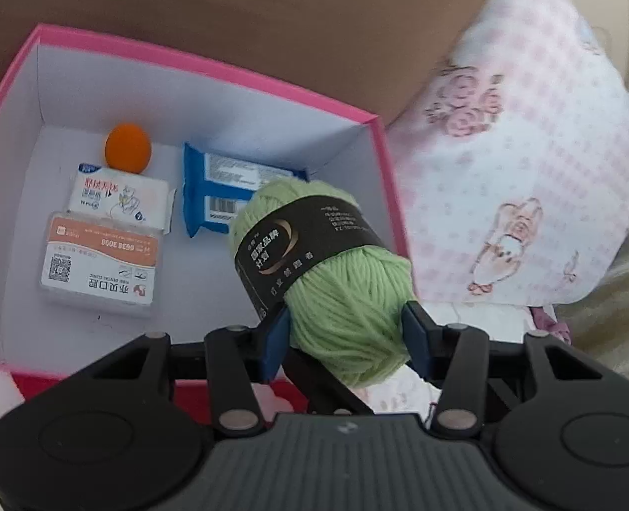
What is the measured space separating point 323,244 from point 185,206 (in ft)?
0.592

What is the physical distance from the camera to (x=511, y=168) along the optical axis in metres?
0.353

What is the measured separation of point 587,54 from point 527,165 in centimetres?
16.4

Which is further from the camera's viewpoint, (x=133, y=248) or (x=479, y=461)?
(x=133, y=248)

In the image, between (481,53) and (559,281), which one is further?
(559,281)

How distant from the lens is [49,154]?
9.63 inches

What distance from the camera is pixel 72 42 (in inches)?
7.00

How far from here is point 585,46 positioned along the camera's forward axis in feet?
0.948

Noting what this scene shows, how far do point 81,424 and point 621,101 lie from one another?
0.608m

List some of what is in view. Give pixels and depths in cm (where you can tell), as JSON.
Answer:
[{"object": "green yarn ball", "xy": [341, 286], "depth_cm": 13.2}, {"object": "blue packet", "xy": [222, 189], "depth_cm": 29.8}, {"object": "white packet", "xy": [117, 196], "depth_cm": 24.8}, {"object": "clear orange-labelled case", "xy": [99, 263]}, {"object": "orange ball", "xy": [126, 147], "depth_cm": 25.0}, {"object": "pink checked pillow", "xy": [531, 177], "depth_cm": 36.7}]

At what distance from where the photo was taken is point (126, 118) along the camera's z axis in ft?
0.857

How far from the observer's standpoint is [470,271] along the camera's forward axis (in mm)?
407

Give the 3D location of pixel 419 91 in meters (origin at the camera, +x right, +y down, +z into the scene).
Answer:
(0.100, -0.158, 0.323)

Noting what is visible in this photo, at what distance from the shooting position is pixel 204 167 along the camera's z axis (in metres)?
0.295

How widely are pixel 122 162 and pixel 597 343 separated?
107.0cm

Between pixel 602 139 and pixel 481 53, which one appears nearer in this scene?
pixel 481 53

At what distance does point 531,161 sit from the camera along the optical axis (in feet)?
1.163

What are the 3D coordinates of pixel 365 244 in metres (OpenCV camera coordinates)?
(0.019, -0.004, 0.140)
